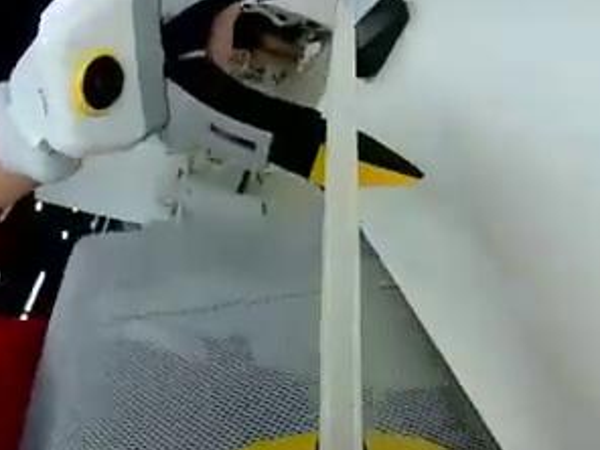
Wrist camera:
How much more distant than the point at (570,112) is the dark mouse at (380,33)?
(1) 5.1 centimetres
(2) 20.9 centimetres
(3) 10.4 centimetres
2
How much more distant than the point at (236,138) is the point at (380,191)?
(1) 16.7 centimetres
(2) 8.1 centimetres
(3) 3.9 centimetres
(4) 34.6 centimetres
1
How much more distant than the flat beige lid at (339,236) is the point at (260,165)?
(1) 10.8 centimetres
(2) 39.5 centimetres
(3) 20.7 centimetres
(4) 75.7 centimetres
1
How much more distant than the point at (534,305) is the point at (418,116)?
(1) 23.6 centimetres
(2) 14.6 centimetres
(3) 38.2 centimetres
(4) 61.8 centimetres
2
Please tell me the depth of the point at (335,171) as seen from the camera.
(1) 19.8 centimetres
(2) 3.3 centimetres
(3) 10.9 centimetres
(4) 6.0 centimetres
3
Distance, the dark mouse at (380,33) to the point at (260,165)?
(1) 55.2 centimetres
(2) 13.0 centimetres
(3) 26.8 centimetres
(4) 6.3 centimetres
3
